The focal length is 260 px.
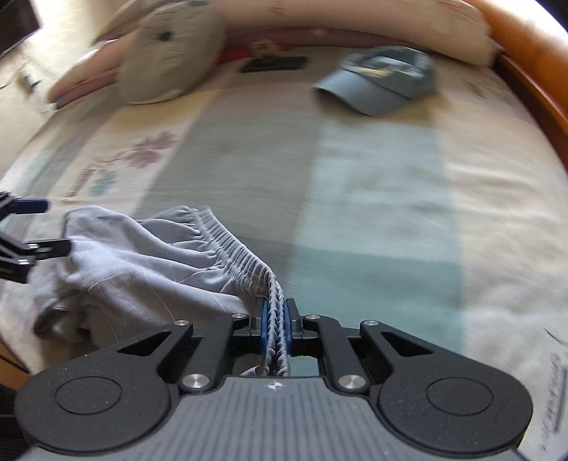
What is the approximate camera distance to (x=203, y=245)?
0.20 meters

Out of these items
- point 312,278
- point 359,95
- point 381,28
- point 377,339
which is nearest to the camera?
point 377,339

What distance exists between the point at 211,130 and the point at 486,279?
44.5cm

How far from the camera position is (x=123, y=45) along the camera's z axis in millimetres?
635

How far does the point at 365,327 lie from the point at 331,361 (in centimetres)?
2.4

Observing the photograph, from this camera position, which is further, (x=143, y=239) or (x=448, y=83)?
(x=448, y=83)

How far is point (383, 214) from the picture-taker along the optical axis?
0.27 metres

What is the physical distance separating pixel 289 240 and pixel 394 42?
2.112 ft

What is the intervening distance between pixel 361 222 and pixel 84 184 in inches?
20.04

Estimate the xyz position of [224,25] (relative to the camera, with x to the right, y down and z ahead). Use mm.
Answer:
(-136, -575, 509)

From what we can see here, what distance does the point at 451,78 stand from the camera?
1.364ft

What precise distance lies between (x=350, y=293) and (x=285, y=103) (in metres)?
0.35

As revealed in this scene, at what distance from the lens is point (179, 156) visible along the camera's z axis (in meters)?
0.39

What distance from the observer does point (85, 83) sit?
0.79 metres

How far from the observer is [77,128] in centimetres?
61.1

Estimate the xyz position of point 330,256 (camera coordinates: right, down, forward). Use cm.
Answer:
(5.3, 1.3, 25.4)

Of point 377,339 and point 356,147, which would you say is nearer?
point 377,339

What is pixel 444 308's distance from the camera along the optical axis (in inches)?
7.95

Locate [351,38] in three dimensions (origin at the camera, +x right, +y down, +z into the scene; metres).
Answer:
(0.201, -0.545, 0.522)

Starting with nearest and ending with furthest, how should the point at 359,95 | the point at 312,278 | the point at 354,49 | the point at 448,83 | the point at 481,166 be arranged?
the point at 312,278 < the point at 481,166 < the point at 359,95 < the point at 448,83 < the point at 354,49

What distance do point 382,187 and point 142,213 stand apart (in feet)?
1.04

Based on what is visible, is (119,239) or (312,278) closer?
(119,239)

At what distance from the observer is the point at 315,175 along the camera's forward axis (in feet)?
1.03
